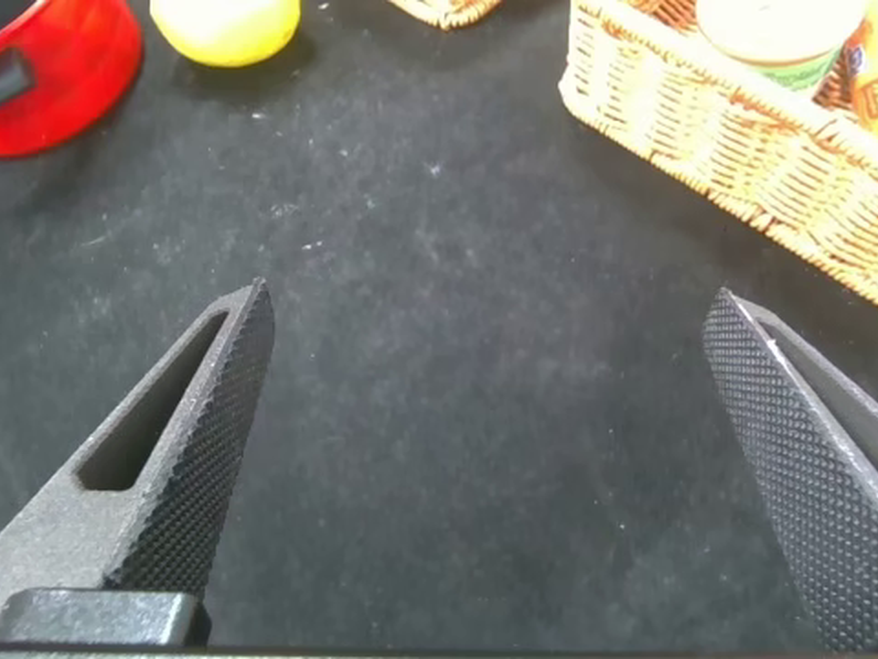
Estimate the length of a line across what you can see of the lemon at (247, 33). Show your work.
Real span: about 7.1 cm
Opposite edges: (163, 33), (293, 33)
Span in the image = 293 - 163 = 130 px
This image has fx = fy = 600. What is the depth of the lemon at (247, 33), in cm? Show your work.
Depth = focal length * real span / span in the image = 600 * 7.1 / 130 = 32.8 cm
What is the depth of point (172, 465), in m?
0.082
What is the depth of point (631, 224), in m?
0.274
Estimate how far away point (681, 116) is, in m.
0.251
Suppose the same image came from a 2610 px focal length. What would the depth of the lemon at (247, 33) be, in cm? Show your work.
Depth = focal length * real span / span in the image = 2610 * 7.1 / 130 = 142.5 cm
